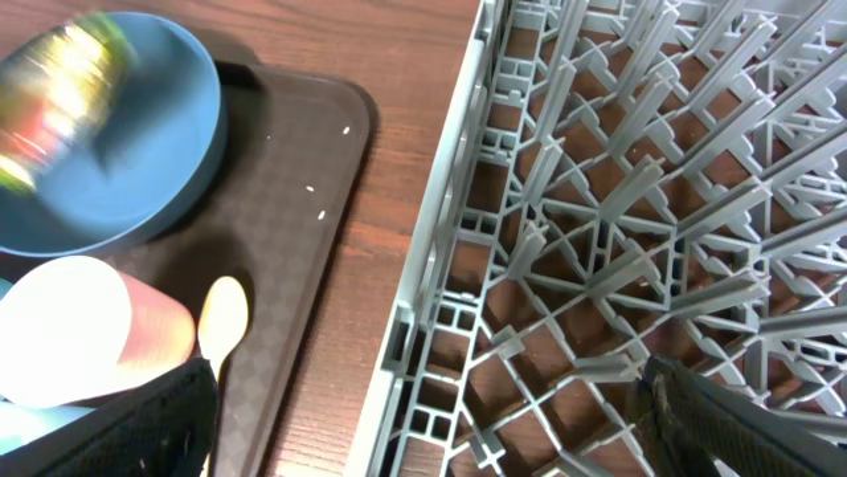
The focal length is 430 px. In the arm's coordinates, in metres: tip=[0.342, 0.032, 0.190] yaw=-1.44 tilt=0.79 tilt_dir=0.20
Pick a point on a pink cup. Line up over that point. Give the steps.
Pink cup: at (95, 331)
Where the gripper would land: (441, 396)
Error right in the picture ≈ -0.176 m
Error up in the picture ≈ 0.028 m
Picture right, in the arm's axes = (cos(yaw), sin(yaw)) = (cos(-1.44), sin(-1.44)) = (0.130, -0.991)
Picture up, in the arm's axes = (-sin(yaw), cos(yaw)) = (0.991, 0.130)
Move = error right × picture right + error up × picture up = -0.176 × (0.130, -0.991) + 0.028 × (0.991, 0.130) = (0.005, 0.178) m
New position = tip + move = (0.342, 0.032) + (0.005, 0.178) = (0.347, 0.210) m
Distance to move = √(0.005² + 0.178²) = 0.178 m
Lined up before the move (within 0.02 m)? 0.178 ≥ 0.02, so no
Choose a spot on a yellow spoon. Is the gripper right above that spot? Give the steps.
Yellow spoon: at (225, 316)
Where the gripper would land: (441, 396)
Error right in the picture ≈ -0.148 m
Error up in the picture ≈ 0.050 m
Picture right, in the arm's axes = (cos(yaw), sin(yaw)) = (cos(-1.44), sin(-1.44)) = (0.130, -0.991)
Picture up, in the arm's axes = (-sin(yaw), cos(yaw)) = (0.991, 0.130)
Move = error right × picture right + error up × picture up = -0.148 × (0.130, -0.991) + 0.050 × (0.991, 0.130) = (0.030, 0.153) m
New position = tip + move = (0.342, 0.032) + (0.030, 0.153) = (0.372, 0.185) m
Distance to move = √(0.030² + 0.153²) = 0.156 m
Lined up (within 0.02 m)? 0.156 ≥ 0.02, so no
